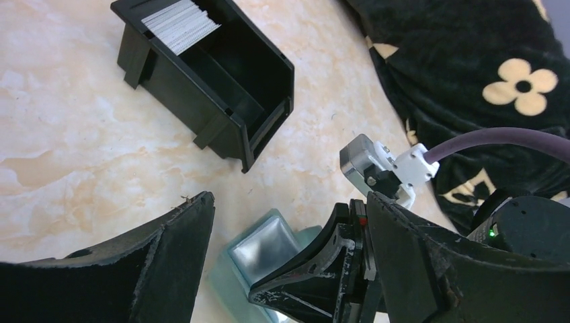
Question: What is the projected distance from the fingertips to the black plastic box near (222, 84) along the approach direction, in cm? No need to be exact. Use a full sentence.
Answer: In the pointing direction, the distance still to close between the jaws and the black plastic box near (222, 84) is 22 cm.

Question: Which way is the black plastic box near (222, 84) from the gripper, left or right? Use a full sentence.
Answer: In this image, the black plastic box near (222, 84) sits on the gripper's left.

